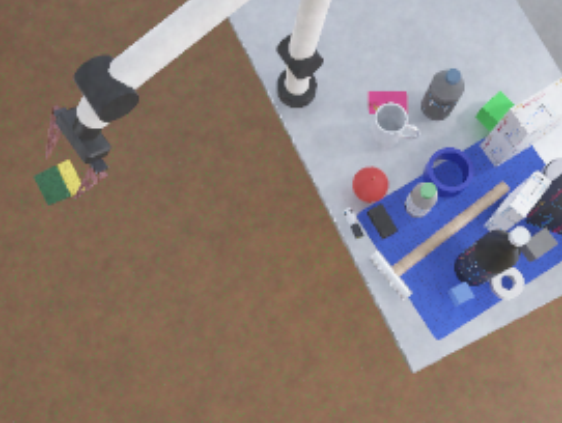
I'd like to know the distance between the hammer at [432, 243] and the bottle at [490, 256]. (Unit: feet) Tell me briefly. Measured point to point, the hammer at [432, 243] and the bottle at [490, 256] are 0.7 feet apart.
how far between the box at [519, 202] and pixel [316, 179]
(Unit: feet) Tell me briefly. Measured point to point, the box at [519, 202] and pixel [316, 179] are 1.4 feet apart.
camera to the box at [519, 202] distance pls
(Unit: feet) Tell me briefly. The box at [519, 202] appears at a camera distance of 4.5 feet.
